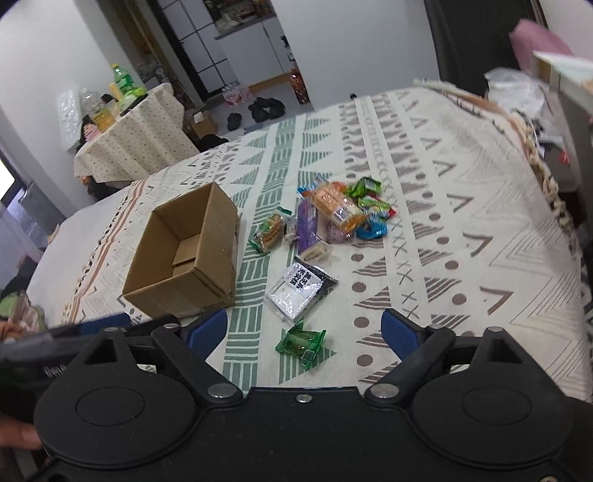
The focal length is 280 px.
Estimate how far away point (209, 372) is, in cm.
6.3
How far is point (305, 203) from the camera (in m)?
0.441
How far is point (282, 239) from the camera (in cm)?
41.4
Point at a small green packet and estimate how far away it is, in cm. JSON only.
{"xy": [299, 343], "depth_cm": 29.9}
